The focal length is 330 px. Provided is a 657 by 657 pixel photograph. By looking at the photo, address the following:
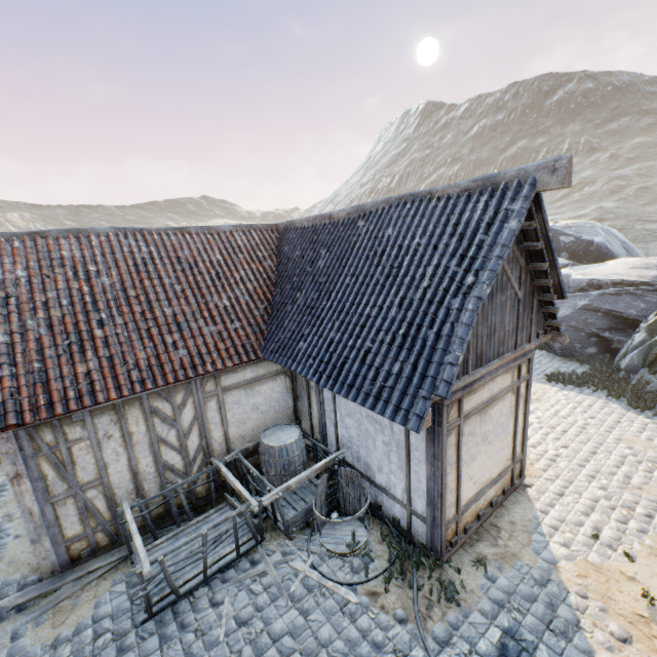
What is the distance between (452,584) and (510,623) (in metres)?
0.81

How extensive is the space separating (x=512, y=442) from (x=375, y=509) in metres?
3.06

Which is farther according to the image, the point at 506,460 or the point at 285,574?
the point at 506,460

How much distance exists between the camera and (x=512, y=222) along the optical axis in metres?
4.43

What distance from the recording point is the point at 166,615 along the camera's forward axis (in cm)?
500

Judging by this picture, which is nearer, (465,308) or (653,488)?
(465,308)

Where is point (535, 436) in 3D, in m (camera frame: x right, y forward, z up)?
(5.42, 8.61, -2.84)

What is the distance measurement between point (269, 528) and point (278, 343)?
3662 mm

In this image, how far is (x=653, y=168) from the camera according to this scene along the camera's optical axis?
5259cm

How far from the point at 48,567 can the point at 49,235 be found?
6404mm

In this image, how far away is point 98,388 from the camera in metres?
5.68

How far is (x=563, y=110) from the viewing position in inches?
2965

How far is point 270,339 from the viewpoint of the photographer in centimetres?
747

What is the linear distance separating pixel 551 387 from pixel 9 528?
15.1 metres

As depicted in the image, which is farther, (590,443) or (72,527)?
(590,443)

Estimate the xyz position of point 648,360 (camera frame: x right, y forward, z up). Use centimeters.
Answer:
(1041, 1070, -105)

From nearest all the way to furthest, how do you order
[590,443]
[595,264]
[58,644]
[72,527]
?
[58,644] < [72,527] < [590,443] < [595,264]

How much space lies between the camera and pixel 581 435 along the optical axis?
8500mm

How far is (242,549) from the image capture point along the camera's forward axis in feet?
19.2

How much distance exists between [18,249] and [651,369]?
17.3 metres

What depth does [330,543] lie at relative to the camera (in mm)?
5973

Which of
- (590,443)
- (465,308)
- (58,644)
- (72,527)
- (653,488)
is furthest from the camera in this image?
(590,443)

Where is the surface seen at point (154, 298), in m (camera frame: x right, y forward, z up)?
(-3.82, 7.21, 0.66)
